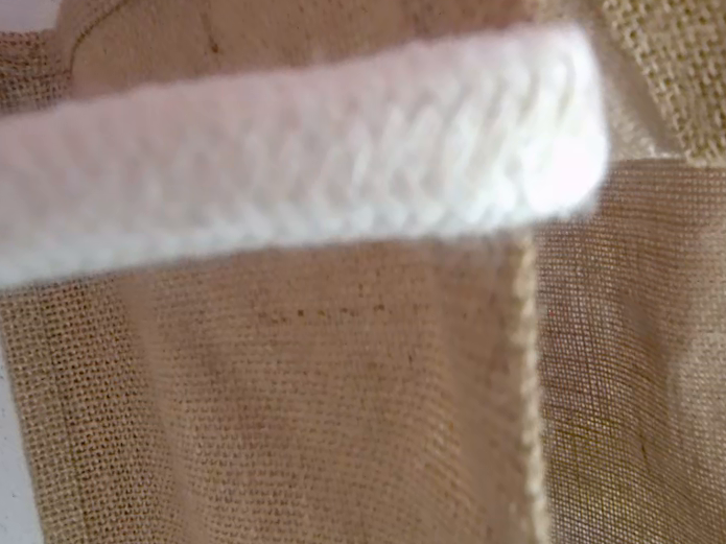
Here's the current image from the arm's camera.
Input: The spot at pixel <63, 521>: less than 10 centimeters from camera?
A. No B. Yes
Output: A. No
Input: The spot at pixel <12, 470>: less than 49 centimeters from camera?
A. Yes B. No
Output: A. Yes
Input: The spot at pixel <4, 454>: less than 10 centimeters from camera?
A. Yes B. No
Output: B. No
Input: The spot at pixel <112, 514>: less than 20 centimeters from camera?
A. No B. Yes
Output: A. No
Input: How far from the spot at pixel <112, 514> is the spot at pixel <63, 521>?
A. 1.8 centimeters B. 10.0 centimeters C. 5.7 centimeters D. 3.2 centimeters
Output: A. 1.8 centimeters
